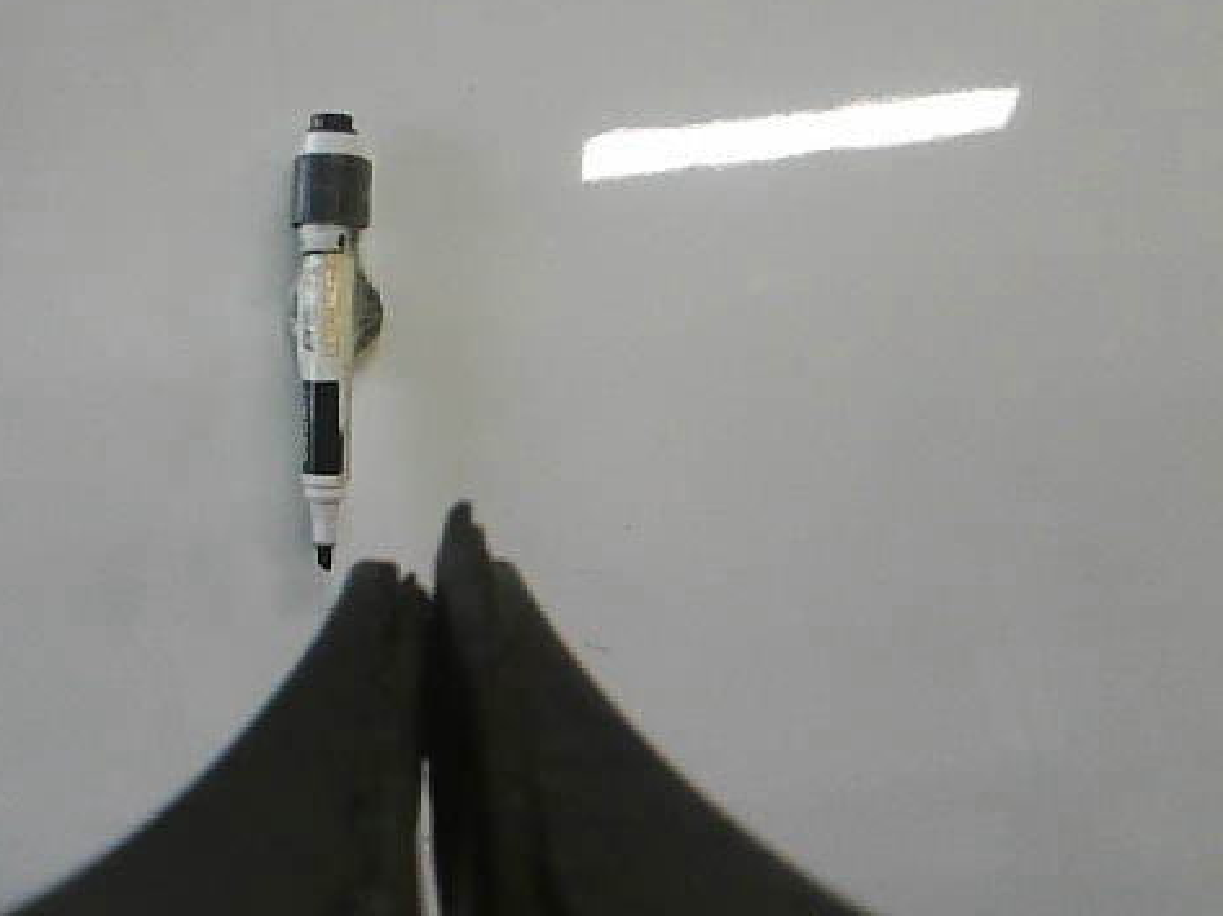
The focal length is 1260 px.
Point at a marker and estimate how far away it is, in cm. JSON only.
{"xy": [337, 301], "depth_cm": 37.9}
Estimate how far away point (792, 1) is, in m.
0.382
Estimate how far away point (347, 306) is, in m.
0.381
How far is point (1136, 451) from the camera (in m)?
0.389
